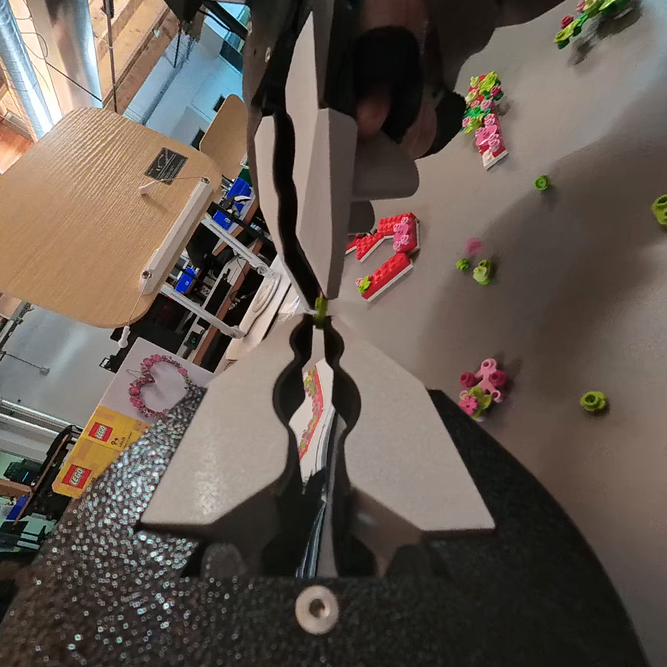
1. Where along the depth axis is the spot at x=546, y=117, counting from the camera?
About 25.2 cm
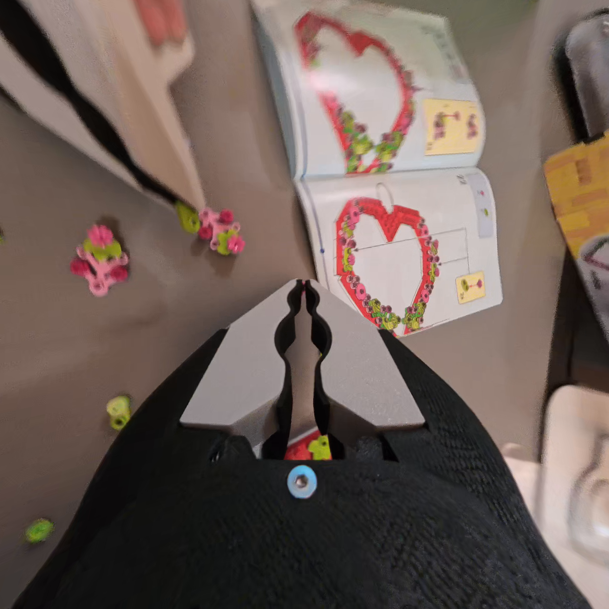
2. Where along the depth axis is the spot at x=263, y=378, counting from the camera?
About 7.7 cm
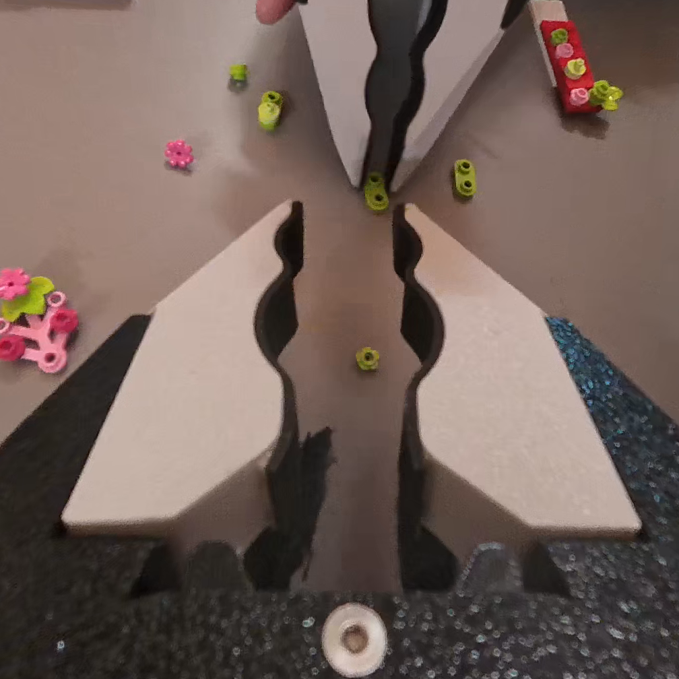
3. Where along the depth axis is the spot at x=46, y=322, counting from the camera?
About 16.5 cm
